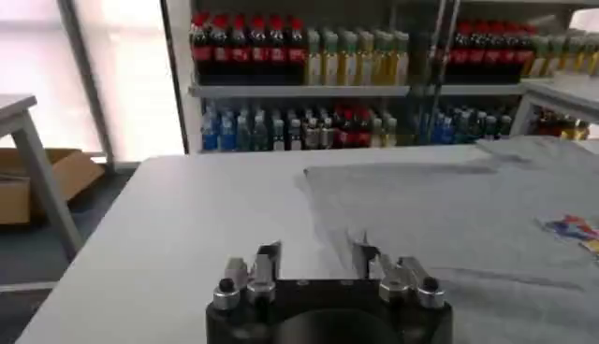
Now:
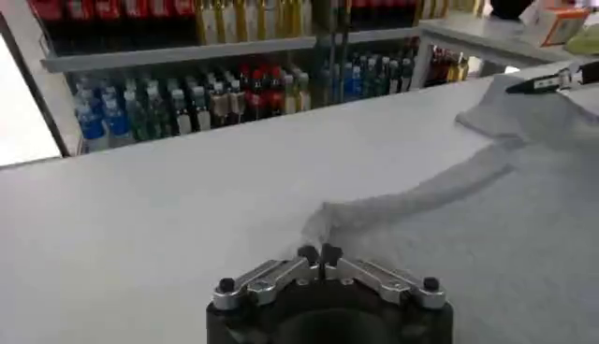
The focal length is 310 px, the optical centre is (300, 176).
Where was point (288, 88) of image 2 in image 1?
[376, 130]
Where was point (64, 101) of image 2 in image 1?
[196, 118]
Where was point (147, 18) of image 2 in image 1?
[267, 62]
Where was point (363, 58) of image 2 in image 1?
[457, 110]
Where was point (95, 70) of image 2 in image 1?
[222, 98]
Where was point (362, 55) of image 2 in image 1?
[457, 107]
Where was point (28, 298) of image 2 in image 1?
[157, 226]
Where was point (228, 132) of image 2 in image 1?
[301, 154]
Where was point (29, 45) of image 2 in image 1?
[184, 76]
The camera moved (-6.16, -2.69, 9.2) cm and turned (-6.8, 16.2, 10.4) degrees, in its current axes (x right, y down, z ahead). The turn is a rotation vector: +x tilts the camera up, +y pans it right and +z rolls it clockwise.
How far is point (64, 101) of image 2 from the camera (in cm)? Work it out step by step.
Same point in image 1: (196, 118)
Lens distortion: small
Without the rotation = (196, 118) rotated by (6.8, -16.2, -10.4) degrees = (65, 99)
Shift in y = 99 - 101 = -2 px, too small to triangulate
Depth ≈ 99.6 cm
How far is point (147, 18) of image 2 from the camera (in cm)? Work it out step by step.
Same point in image 1: (267, 62)
Lens distortion: small
Without the rotation = (267, 62) rotated by (6.8, -16.2, -10.4) degrees = (141, 24)
Shift in x = 141 - 147 = -6 px, too small to triangulate
Depth ≈ 93.5 cm
